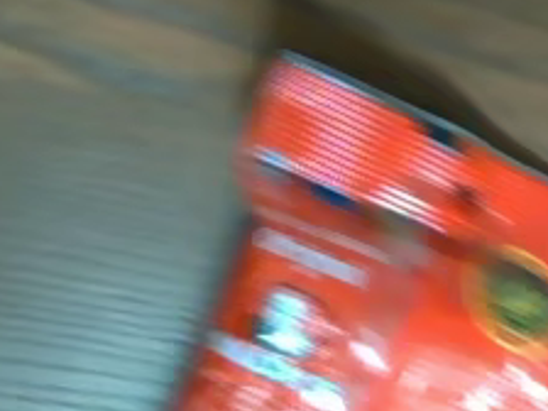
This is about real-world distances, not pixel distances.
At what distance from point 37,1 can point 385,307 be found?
0.121 metres

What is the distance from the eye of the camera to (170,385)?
8.79 inches

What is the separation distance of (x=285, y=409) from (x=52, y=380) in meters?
0.066

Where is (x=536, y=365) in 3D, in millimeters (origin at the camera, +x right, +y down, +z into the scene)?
(70, 43, 206)

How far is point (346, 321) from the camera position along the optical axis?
20.3 cm

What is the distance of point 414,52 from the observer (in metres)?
0.215

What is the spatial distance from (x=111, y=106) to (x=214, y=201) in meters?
0.037

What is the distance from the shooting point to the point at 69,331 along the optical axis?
0.726 ft

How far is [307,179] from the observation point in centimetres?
20.9

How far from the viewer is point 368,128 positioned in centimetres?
20.8

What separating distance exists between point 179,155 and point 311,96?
3.9cm

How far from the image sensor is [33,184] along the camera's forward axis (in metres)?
0.217

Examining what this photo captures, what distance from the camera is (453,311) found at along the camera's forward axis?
20.2 centimetres

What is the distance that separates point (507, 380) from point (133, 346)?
10.1 centimetres

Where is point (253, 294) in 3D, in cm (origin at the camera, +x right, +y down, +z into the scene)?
(-0.5, 2.3, 20.8)

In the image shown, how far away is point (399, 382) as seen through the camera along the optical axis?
204 mm

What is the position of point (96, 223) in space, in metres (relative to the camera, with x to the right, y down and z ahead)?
(-0.047, 0.005, 0.219)

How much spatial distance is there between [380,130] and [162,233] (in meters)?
0.065
